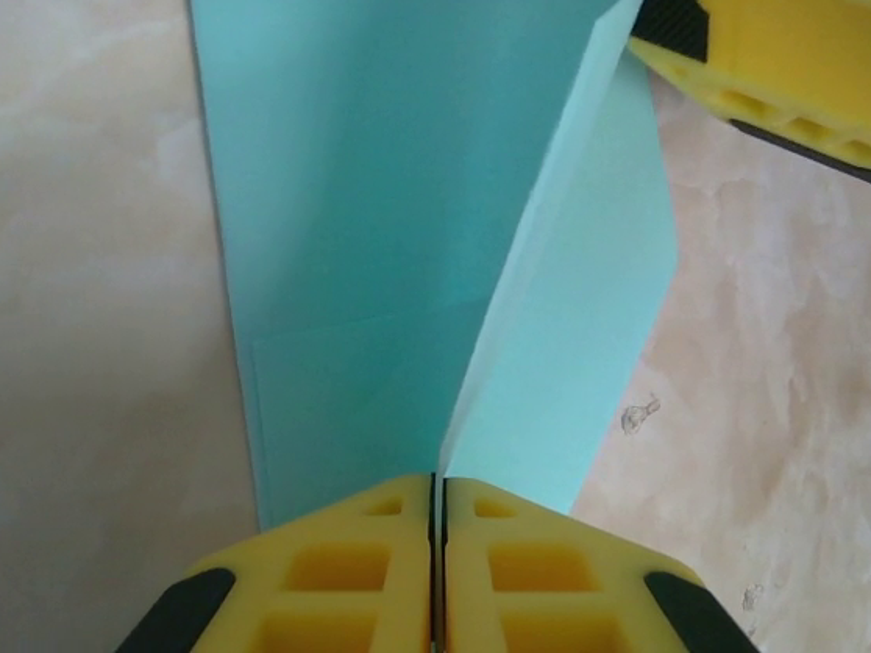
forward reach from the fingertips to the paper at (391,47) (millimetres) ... 41
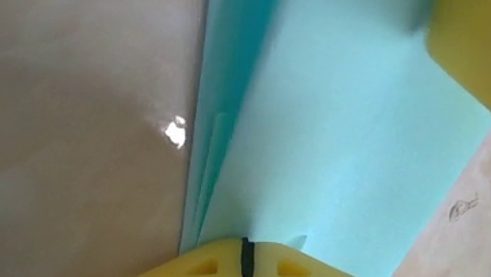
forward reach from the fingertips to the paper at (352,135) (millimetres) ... 18
